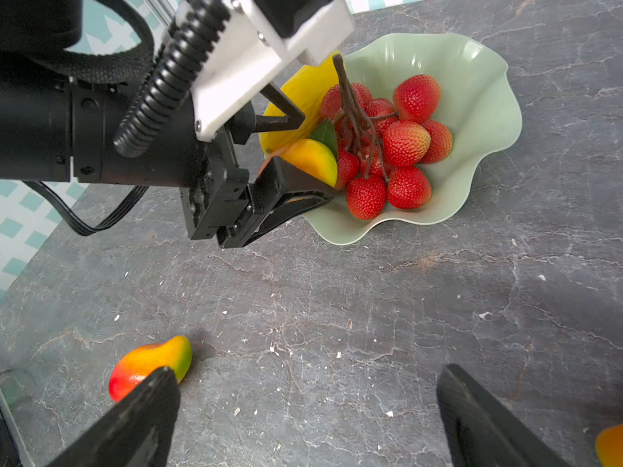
- the surface at (x=44, y=331) range from camera: 43.5 centimetres
- nearer item, the surface at (x=266, y=377) vs the surface at (x=137, y=402): the surface at (x=137, y=402)
- camera depth of the surface at (x=217, y=214): 17.6 centimetres
- depth at the surface at (x=471, y=235): 25.6 centimetres
- real distance the surface at (x=311, y=375) to the surface at (x=137, y=402): 19.6 centimetres
- estimated depth of the surface at (x=311, y=375): 25.6 centimetres
- point-to-point distance the surface at (x=471, y=235)–the surface at (x=44, y=331): 57.1 centimetres
- range to the surface at (x=618, y=348): 19.0 centimetres
